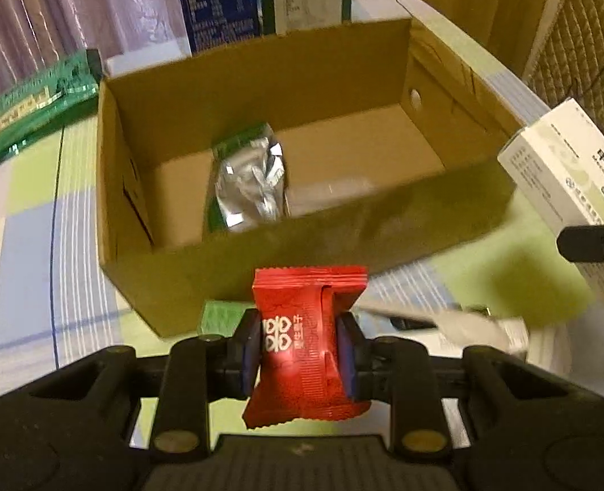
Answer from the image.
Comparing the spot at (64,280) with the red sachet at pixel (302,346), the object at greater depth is the spot at (64,280).
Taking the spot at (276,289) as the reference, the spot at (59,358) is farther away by 0.196 m.
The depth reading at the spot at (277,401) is 0.122 m.
